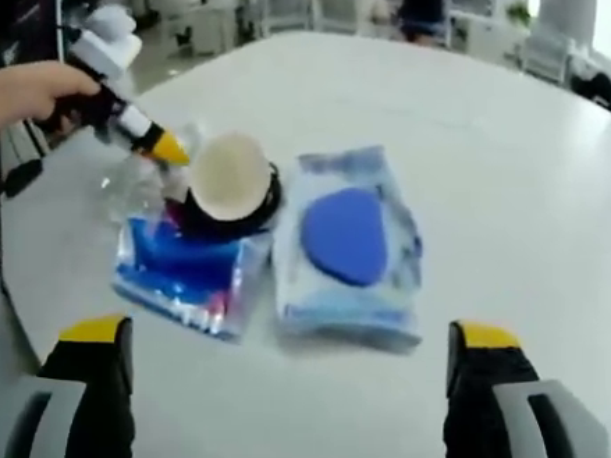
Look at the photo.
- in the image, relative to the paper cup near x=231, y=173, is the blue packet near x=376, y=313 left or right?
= right
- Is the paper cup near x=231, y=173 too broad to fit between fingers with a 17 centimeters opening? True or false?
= false
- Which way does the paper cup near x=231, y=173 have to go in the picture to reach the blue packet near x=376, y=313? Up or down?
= down
